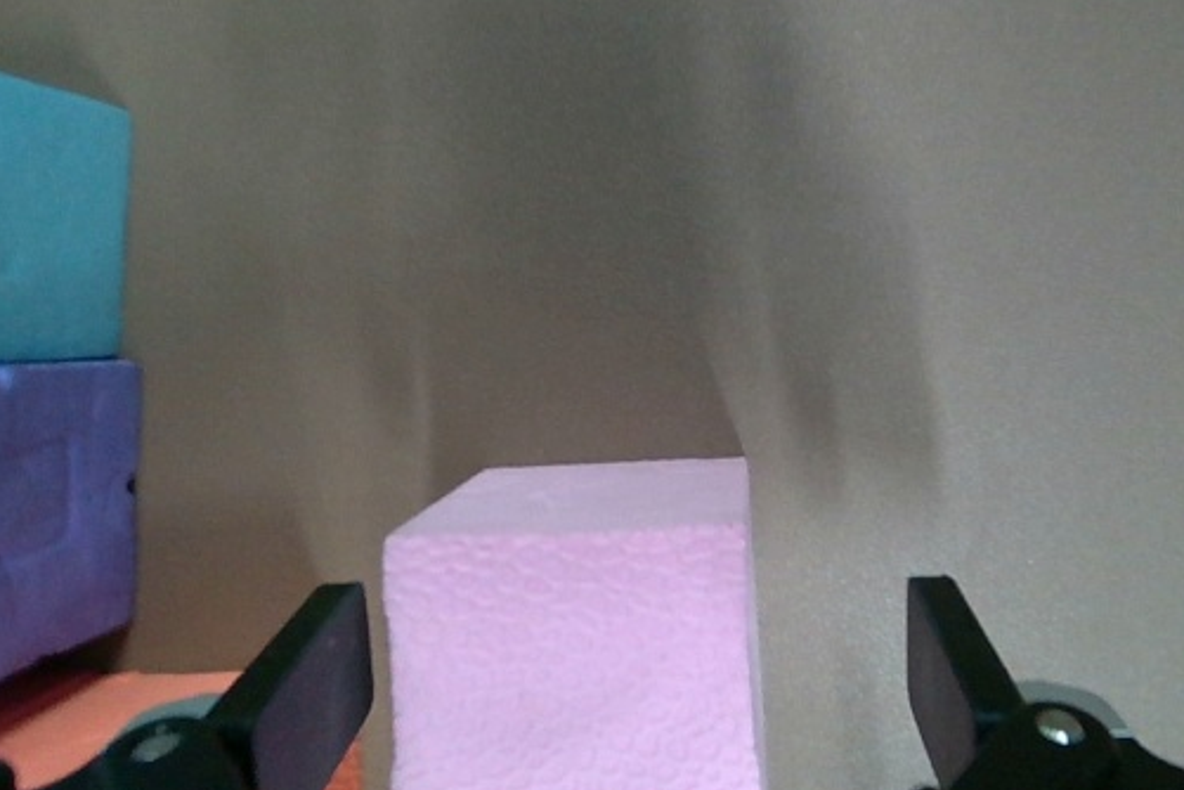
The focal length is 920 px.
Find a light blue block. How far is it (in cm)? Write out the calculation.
Location: (29, 152)
Edge pixels: (34, 86), (34, 360)
Size in pixels = 360 - 86 = 274 px
Actual size ≈ 5.8 cm
Depth = focal length · actual size / size in pixels = 920 · 5.8 / 274 = 19.5 cm
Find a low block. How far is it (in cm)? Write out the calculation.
Location: (566, 601)
Edge pixels: (393, 653), (747, 641)
Size in pixels = √((747 - 393)² + (653 - 641)²) = 354 px
Actual size ≈ 5.6 cm
Depth = focal length · actual size / size in pixels = 920 · 5.6 / 354 = 14.6 cm
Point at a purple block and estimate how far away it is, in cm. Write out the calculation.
Location: (36, 436)
Edge pixels: (40, 365), (40, 658)
Size in pixels = 658 - 365 = 293 px
Actual size ≈ 5.9 cm
Depth = focal length · actual size / size in pixels = 920 · 5.9 / 293 = 18.5 cm
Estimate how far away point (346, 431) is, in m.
0.212
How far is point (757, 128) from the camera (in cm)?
21.1
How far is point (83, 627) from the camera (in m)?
0.196
